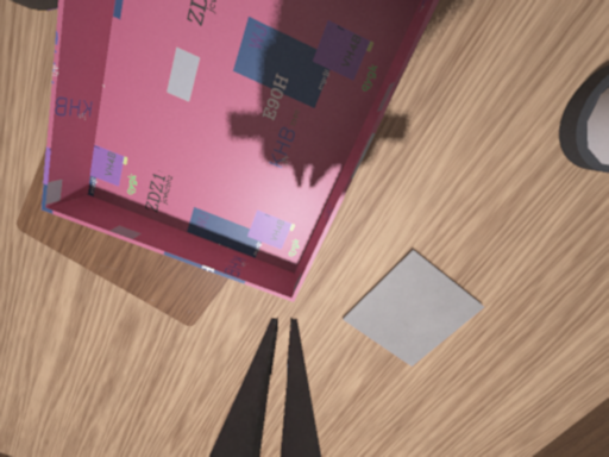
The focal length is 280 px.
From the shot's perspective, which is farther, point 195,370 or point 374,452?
point 374,452

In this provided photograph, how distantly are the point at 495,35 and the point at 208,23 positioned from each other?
0.228 m

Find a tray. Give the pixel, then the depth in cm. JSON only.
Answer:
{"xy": [221, 123], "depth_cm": 24.5}

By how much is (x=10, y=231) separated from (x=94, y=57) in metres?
0.211

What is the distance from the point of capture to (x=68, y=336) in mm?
336

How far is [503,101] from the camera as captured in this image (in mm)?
237

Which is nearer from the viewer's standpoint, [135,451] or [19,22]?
[19,22]

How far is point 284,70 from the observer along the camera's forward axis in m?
0.229

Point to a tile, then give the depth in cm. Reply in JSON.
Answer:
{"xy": [412, 308], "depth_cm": 30.5}

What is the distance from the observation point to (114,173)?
10.33 inches

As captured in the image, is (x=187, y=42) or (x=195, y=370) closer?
(x=187, y=42)

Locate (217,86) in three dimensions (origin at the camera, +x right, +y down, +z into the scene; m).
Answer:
(-0.074, -0.120, 0.235)

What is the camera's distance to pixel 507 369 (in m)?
0.339

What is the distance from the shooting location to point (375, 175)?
0.261 metres

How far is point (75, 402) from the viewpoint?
37.6 cm

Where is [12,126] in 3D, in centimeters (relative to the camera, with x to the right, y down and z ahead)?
(-26.7, -9.3, 25.3)

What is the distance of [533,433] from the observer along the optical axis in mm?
376

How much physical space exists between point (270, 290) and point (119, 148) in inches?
7.51

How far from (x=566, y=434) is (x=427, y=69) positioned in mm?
1843
